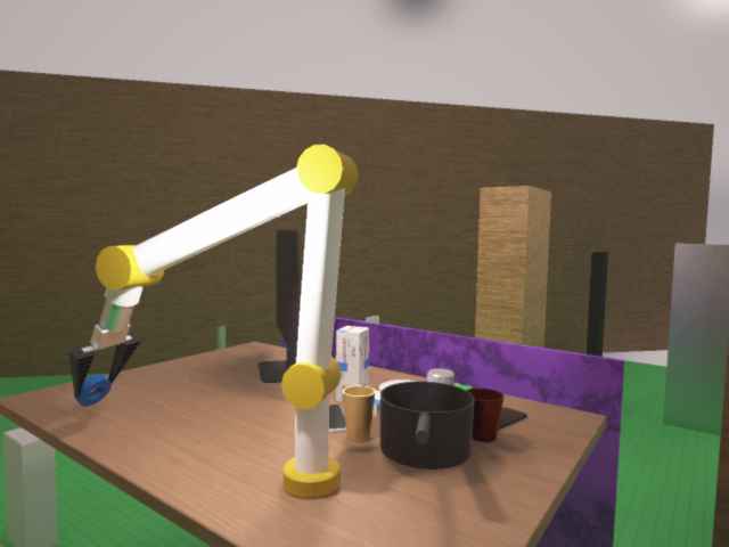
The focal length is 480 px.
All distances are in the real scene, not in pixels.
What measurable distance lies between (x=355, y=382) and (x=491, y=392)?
360 mm

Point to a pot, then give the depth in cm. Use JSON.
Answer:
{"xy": [443, 427], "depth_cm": 94.0}

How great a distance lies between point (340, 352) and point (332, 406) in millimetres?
141

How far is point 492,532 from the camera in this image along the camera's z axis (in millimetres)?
748

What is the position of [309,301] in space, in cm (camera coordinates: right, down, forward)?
(-9.4, 4.8, 82.5)

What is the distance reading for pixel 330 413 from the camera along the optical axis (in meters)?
1.211

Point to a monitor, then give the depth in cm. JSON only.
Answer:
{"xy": [286, 302], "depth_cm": 151.9}

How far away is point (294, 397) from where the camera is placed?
0.833 metres

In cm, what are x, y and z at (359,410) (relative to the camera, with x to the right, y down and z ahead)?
(-1.1, 29.7, 104.6)

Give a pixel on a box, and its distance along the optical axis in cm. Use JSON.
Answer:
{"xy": [352, 358], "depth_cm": 129.3}

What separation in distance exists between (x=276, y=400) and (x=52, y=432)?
1.689 feet

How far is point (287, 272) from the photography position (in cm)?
148.3

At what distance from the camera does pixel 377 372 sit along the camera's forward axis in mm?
1604

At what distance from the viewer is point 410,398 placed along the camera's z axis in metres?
1.129

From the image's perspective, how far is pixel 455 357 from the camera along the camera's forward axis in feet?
5.466

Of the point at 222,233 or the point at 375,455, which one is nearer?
the point at 222,233

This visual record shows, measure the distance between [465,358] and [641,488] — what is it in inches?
60.13

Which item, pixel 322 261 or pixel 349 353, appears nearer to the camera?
pixel 322 261

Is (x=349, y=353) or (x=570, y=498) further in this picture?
(x=570, y=498)

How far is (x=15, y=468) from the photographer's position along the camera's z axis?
72.66 inches
